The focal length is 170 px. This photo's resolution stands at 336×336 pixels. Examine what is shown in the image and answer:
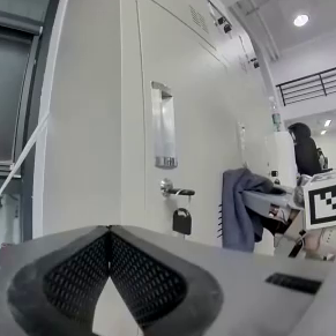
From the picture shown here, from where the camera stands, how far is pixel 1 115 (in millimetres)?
558

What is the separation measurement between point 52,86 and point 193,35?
462 mm

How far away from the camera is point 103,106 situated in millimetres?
196

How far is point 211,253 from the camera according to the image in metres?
0.084

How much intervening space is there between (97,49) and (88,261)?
27.2 cm

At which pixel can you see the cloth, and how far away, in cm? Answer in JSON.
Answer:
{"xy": [240, 209], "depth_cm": 33.0}

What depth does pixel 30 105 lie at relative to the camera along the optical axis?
0.594 metres

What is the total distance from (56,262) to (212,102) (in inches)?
13.66

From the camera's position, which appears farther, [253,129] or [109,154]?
[253,129]

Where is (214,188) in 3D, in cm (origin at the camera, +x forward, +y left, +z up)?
(31.4, -7.9, -3.6)

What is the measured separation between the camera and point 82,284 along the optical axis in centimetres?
7.4

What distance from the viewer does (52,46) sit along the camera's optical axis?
0.549m

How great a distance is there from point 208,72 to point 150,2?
6.92 inches

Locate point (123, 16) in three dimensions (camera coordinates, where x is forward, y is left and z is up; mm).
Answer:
(174, 45, 199)

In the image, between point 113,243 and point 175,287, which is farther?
point 113,243

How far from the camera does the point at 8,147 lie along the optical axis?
0.599m

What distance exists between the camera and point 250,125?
52.9 cm

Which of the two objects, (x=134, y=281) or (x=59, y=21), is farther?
(x=59, y=21)
